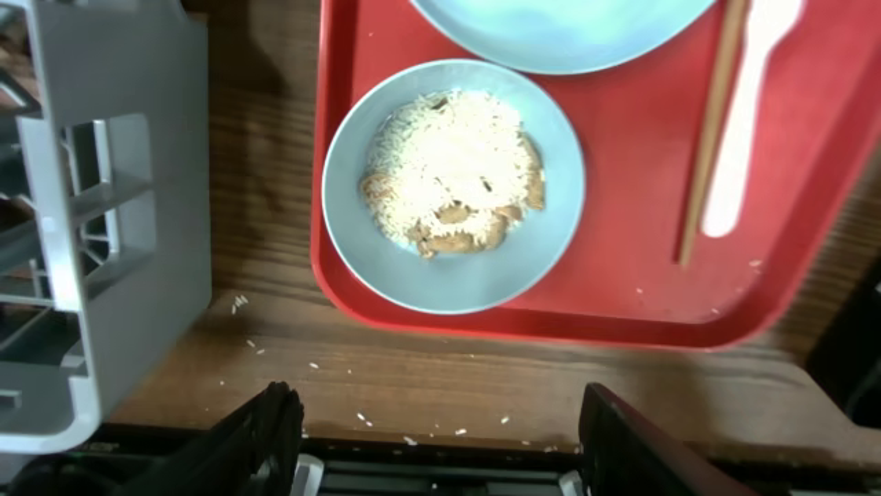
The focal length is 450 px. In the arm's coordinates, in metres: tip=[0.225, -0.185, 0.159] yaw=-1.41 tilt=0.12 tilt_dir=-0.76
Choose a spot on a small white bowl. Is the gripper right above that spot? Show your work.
Small white bowl: at (454, 186)
Where the gripper would land: (411, 202)
Error right in the picture ≈ 0.023 m
Error up in the picture ≈ 0.009 m
Picture right, in the arm's axes = (cos(yaw), sin(yaw)) = (cos(-1.41), sin(-1.41)) = (0.160, -0.987)
Picture up, in the arm's axes = (-sin(yaw), cos(yaw)) = (0.987, 0.160)
Move = error right × picture right + error up × picture up = 0.023 × (0.160, -0.987) + 0.009 × (0.987, 0.160) = (0.013, -0.021) m
Goal = tip + move = (0.225, -0.185) + (0.013, -0.021) = (0.238, -0.206) m
Distance to move = √(0.013² + (-0.021)²) = 0.025 m
Lined up (within 0.02 m)? 0.025 ≥ 0.02, so no
